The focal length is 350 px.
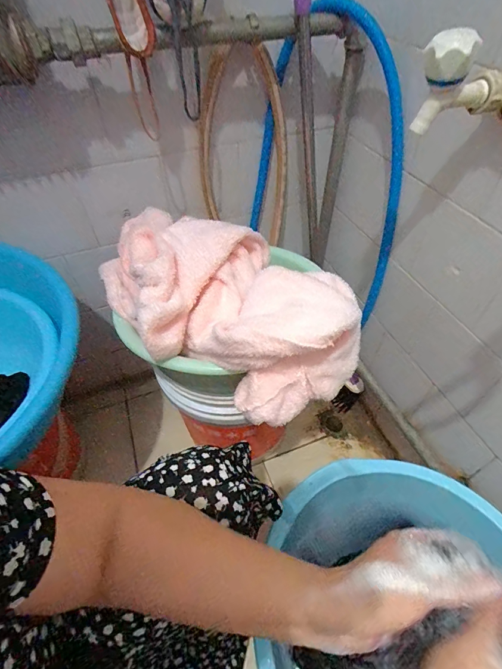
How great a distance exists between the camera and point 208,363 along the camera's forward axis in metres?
0.461

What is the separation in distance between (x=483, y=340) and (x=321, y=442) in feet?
1.651

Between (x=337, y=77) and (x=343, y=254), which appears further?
(x=343, y=254)

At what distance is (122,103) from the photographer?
592 mm

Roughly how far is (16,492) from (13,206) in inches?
23.55

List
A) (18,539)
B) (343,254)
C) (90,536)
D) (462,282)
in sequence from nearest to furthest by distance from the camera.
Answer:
(18,539) < (90,536) < (462,282) < (343,254)

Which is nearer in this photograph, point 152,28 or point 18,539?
point 18,539

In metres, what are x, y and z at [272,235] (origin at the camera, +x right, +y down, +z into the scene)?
(0.049, -0.222, 0.783)

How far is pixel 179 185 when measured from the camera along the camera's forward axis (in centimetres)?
68.9

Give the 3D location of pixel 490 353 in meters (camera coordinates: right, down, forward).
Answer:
(0.355, 0.028, 0.513)

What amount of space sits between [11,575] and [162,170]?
2.063 feet

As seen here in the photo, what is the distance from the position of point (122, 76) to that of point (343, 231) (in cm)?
49.8

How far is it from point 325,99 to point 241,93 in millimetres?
146

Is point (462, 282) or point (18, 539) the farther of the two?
point (462, 282)

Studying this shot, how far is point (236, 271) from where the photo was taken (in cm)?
50.9

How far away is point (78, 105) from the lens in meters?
0.573

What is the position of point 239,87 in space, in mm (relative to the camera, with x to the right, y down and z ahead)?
(-18, -403, 573)

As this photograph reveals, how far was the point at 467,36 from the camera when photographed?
1.019ft

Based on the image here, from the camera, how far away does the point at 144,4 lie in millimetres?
417

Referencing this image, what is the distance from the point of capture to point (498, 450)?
1.821ft

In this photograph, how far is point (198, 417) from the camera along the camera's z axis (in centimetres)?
62.5

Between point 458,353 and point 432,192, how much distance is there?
0.261 m

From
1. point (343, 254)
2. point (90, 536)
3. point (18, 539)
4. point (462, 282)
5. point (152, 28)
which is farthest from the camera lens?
point (343, 254)
